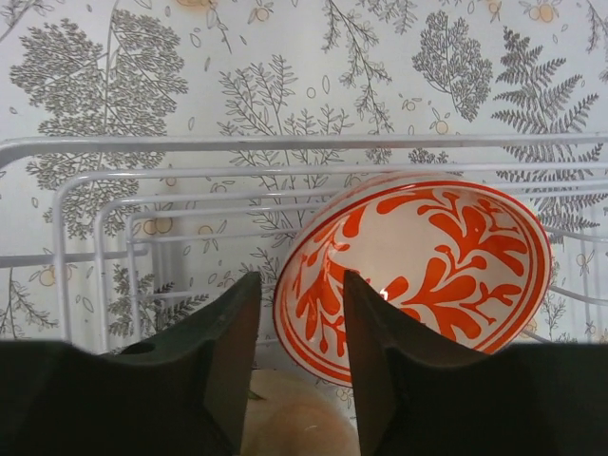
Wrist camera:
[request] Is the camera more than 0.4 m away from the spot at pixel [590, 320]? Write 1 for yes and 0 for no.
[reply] 0
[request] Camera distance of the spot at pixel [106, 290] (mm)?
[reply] 207 mm
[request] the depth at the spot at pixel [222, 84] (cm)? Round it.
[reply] 22 cm
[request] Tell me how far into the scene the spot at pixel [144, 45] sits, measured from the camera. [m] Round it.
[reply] 0.21 m
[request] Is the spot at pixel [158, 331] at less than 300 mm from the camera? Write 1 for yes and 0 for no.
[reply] 1
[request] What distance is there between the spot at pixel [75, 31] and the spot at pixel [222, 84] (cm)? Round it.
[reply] 8 cm
